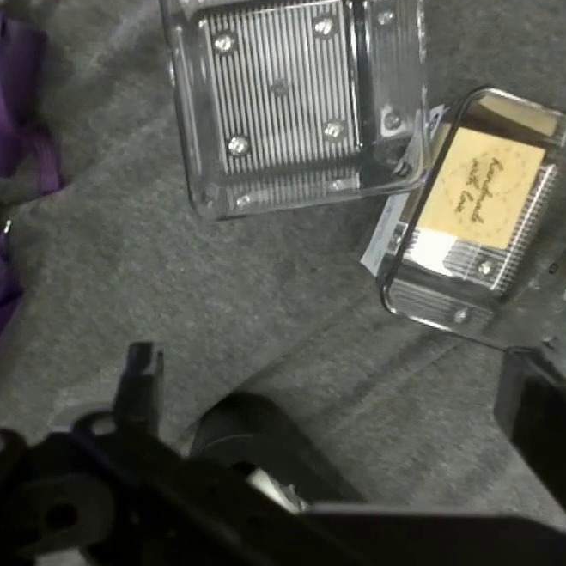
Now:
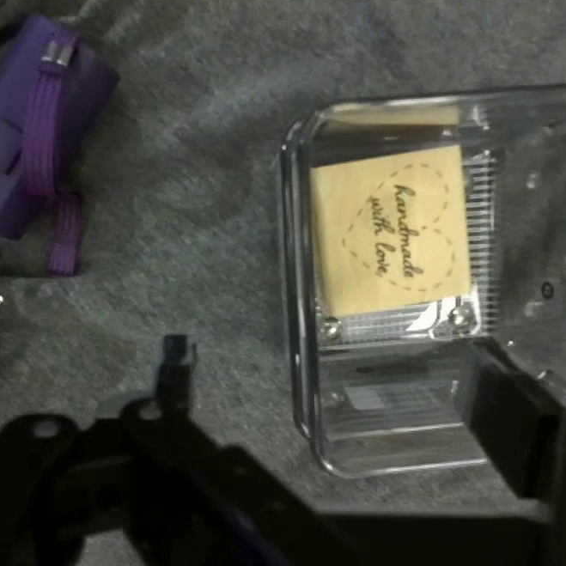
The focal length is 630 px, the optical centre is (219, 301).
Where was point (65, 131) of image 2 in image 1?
[12, 87]
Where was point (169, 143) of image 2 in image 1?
[96, 69]
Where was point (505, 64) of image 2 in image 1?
out of view
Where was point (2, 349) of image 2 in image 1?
[27, 262]
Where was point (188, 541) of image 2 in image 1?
on the gripper
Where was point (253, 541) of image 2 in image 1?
on the gripper
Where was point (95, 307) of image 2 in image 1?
[85, 215]
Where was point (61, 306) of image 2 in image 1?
[58, 216]
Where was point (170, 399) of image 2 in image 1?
on the gripper
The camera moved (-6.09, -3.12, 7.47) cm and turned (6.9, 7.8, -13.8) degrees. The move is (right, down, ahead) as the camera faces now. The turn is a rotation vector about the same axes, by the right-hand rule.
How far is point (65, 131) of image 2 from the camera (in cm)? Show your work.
Same point in image 1: (12, 87)
Lens distortion: small
With the camera's turn undone = (12, 87) rotated by (-6.9, -7.8, 13.8) degrees = (-27, 106)
Shift in x = -27 - 65 = -92 px
Pixels from centre = -27 - 219 = -246 px
Depth = (focal length * move right - pixels from centre * move ahead) / shift = (630 * (-6.09) - (-246) * 7.47) / (-92) = (-3836.7 - (-1837.62)) / (-92) = -1999.08 / (-92) = 21.7 cm
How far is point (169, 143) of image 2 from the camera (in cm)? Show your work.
Same point in image 1: (96, 69)
Lens distortion: small
With the camera's turn undone = (96, 69) rotated by (-6.9, -7.8, 13.8) degrees = (62, 114)
Shift in x = 62 - 169 = -107 px
Pixels from centre = 62 - 219 = -157 px
Depth = (focal length * move right - pixels from centre * move ahead) / shift = (630 * (-6.09) - (-157) * 7.47) / (-107) = (-3836.7 - (-1172.79)) / (-107) = -2663.91 / (-107) = 24.9 cm
